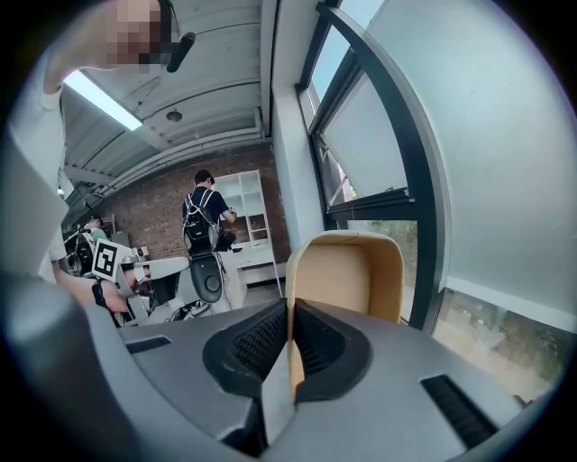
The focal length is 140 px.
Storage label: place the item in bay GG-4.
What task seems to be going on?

Picking up or moving a container

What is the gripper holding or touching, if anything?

The gripper is pinching the edge of a tan, open container with rounded corners.

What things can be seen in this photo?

There are black gripper fingers, a tan open container, dark-framed windows, a brick wall, white shelves, a ceiling light, a black-and-white square marker and some people.

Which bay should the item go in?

Bay GG-4

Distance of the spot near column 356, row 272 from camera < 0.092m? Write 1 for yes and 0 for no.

0

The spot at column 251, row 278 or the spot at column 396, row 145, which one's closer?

spot at column 396, row 145

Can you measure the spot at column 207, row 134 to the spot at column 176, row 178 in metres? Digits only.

0.98

